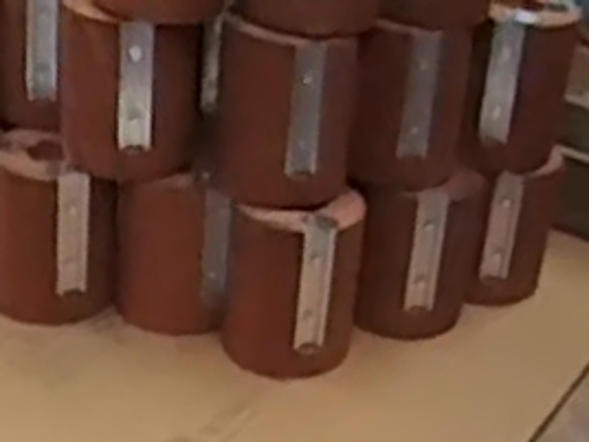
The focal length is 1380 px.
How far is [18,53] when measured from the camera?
0.840 m

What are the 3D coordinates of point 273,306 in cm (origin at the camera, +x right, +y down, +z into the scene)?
(-1.2, 5.0, 81.0)

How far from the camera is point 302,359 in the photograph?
0.815 m

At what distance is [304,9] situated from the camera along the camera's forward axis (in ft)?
2.468

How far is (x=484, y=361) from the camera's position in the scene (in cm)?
90.1

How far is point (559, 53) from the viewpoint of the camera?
2.746 feet

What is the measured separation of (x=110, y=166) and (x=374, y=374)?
0.206 m

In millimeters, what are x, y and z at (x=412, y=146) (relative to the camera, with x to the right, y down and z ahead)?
(71, -45, 828)

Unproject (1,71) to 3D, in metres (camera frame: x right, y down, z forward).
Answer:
(-0.179, -0.091, 0.843)

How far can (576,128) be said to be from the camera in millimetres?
1090

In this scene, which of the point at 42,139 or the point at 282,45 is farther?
the point at 42,139

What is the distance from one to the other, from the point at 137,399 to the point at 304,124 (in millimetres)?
182

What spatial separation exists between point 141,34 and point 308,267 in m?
0.162

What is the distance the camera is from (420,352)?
871mm

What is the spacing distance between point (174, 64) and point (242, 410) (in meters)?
0.201

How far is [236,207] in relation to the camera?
2.635 ft

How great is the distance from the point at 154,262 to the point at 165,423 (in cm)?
11.1

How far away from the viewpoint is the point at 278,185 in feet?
2.568

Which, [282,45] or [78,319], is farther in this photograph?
[78,319]

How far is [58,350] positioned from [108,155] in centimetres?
12.0
